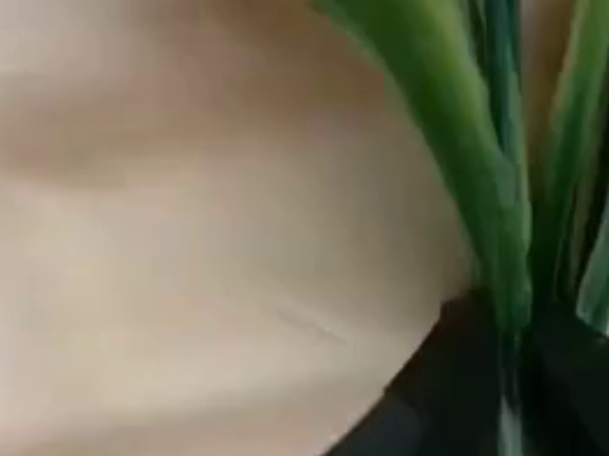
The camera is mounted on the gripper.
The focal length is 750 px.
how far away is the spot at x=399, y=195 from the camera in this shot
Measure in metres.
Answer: about 0.102 m
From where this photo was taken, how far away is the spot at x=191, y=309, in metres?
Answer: about 0.112 m
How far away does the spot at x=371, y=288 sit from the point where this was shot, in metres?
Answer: about 0.108 m
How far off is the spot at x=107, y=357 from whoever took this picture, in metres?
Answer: about 0.116 m
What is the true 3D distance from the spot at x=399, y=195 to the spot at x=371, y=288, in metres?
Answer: about 0.015 m
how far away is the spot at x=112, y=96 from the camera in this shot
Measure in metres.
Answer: about 0.101 m
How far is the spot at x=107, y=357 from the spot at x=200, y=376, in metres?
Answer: about 0.014 m
